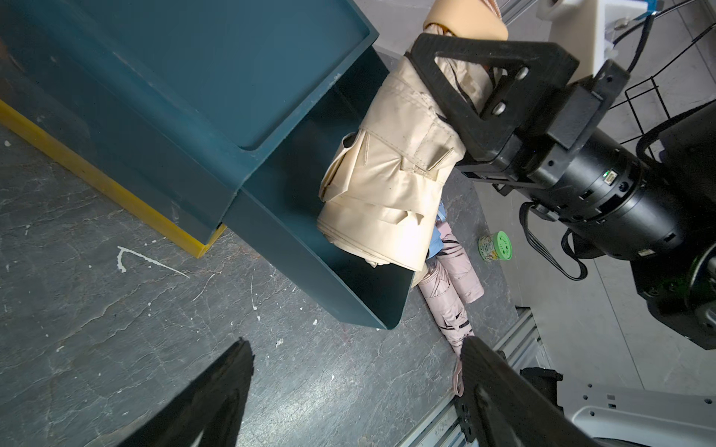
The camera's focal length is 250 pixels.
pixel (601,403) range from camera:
344 mm
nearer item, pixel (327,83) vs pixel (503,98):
pixel (503,98)
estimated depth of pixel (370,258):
153 mm
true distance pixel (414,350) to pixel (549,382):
212 mm
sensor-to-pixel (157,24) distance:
114 mm
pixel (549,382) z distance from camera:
399 mm
